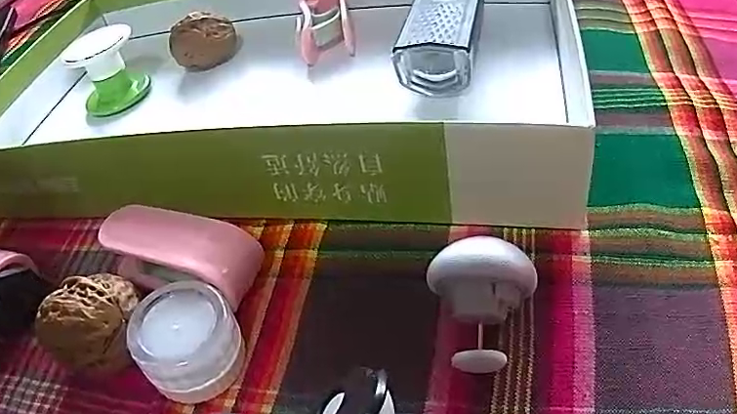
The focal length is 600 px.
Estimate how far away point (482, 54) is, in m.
0.22
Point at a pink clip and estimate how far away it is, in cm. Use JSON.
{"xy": [321, 21], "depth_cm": 24.0}
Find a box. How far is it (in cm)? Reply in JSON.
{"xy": [256, 137], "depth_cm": 15.8}
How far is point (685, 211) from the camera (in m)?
0.15
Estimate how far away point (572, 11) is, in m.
0.16
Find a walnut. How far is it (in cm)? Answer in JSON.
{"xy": [82, 317], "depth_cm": 14.3}
